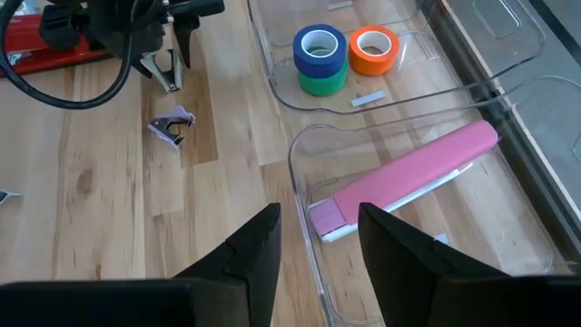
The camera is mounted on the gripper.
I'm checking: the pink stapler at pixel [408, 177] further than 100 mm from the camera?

yes

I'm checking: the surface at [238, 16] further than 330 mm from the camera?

yes

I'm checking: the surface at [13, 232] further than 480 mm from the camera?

no

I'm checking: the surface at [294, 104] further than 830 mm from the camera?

no

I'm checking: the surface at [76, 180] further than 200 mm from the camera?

yes

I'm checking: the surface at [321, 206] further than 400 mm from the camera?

no

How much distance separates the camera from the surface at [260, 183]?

It's 329 mm away.

